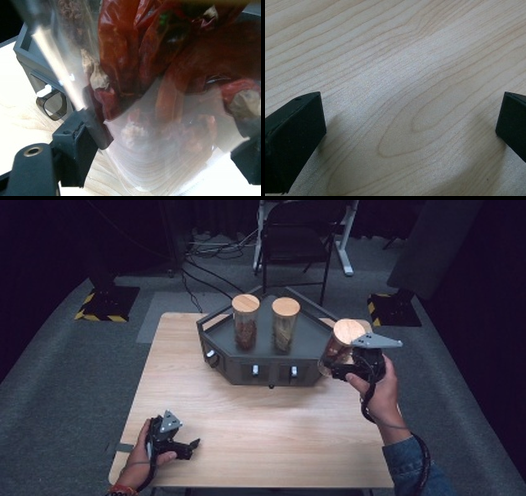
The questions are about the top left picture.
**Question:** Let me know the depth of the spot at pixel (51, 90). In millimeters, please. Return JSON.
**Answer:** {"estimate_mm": 265}

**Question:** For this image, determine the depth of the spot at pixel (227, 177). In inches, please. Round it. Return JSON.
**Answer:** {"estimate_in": 12}

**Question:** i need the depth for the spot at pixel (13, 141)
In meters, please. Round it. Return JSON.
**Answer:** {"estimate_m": 0.34}

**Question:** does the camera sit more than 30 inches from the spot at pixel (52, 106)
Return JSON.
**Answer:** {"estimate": false}

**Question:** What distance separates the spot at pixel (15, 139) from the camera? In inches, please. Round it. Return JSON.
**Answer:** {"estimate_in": 13}

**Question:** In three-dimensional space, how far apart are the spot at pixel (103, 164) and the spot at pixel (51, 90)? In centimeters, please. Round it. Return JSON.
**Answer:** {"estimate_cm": 15}

